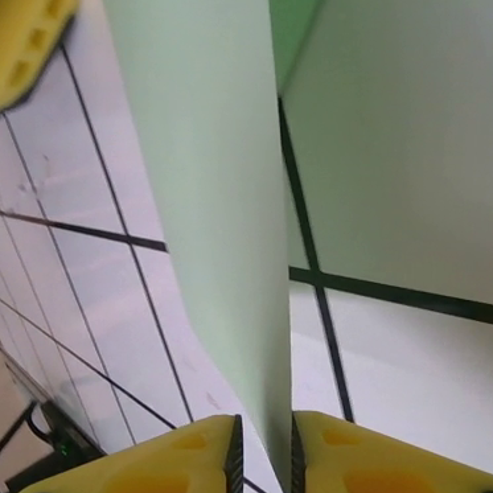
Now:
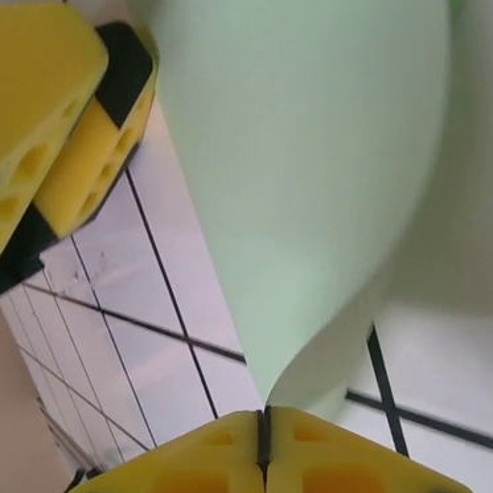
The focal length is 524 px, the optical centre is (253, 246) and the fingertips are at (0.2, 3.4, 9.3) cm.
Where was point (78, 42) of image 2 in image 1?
out of view
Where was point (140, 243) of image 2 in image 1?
[83, 144]
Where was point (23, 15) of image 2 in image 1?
out of view
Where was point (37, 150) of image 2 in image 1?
out of view
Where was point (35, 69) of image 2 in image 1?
out of view
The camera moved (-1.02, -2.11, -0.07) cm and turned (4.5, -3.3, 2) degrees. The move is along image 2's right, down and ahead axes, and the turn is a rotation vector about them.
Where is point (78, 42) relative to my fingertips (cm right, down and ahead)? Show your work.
In image 1: out of view, so can't triangulate
Depth: about 10.5 cm
Right of the camera = (x - centre x) * depth / focal length = (78 - 253) * 10.5 / 524 = -3.5 cm
Down from the camera = (y - centre y) * depth / focal length = (42 - 246) * 10.5 / 524 = -4.1 cm
Offset = (right, down, depth) - fingertips = (-3.5, -4.1, 10.5) - (0.2, 3.4, 9.3) = (-3.7, -7.5, 1.2) cm
Between the fingers? no
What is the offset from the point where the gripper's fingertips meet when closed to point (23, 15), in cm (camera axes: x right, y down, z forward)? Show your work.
In image 1: out of view, so can't triangulate
Depth: about 10.0 cm
Right of the camera = (x - centre x) * depth / focal length = (23 - 253) * 10.0 / 524 = -4.4 cm
Down from the camera = (y - centre y) * depth / focal length = (15 - 246) * 10.0 / 524 = -4.4 cm
Offset = (right, down, depth) - fingertips = (-4.4, -4.4, 10.0) - (0.2, 3.4, 9.3) = (-4.6, -7.8, 0.7) cm
Between the fingers? no
